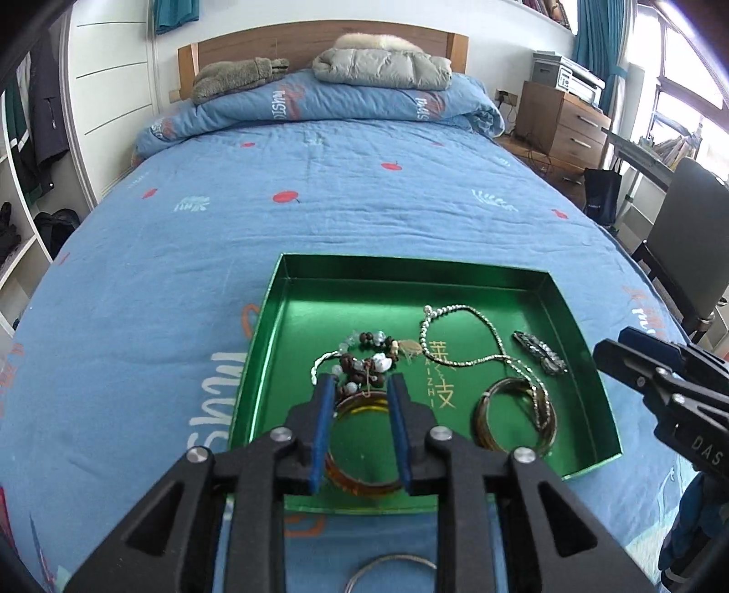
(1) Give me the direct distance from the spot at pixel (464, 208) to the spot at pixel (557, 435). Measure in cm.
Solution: 38.1
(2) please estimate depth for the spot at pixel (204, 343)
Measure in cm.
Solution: 23.1
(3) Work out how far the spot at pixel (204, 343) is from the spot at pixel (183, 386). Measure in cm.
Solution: 4.7
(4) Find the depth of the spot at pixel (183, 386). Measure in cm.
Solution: 20.0
